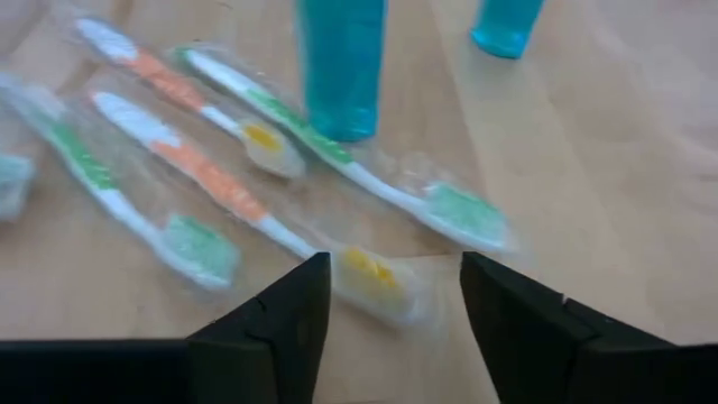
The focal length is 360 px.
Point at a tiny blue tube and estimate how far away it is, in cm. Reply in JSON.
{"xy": [340, 23], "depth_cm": 11.5}
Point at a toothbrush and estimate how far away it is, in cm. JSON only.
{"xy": [273, 153], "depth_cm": 15.7}
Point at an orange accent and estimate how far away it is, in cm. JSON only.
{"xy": [228, 191], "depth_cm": 14.5}
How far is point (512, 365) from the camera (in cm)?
7.7
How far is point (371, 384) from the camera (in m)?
0.107
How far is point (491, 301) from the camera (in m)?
0.085
